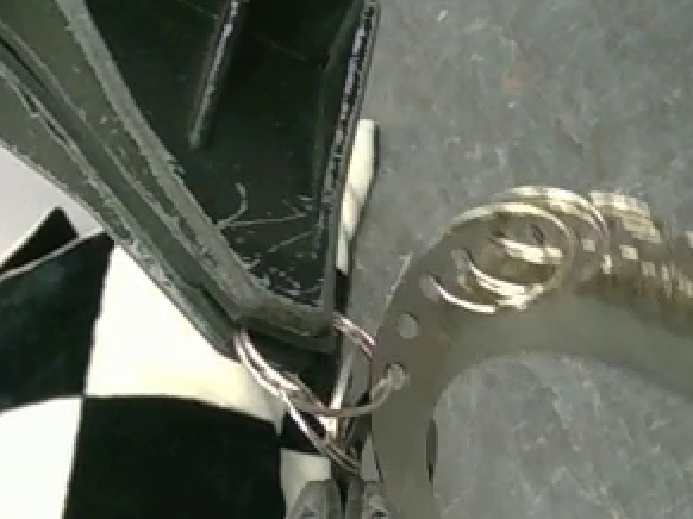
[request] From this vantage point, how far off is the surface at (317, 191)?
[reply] 166 millimetres
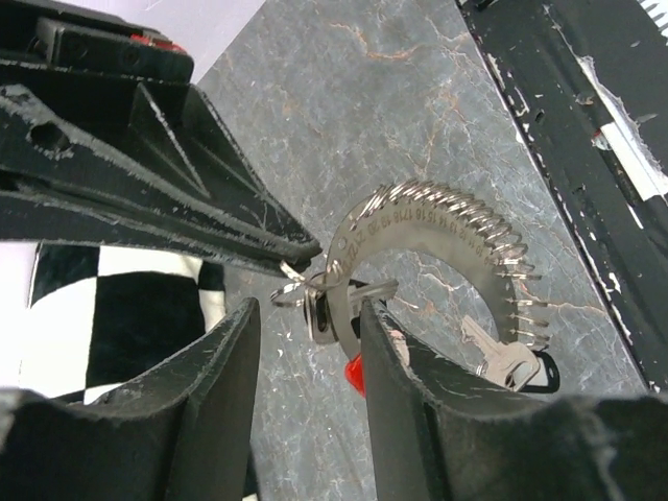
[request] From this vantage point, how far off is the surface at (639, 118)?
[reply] 341 millimetres
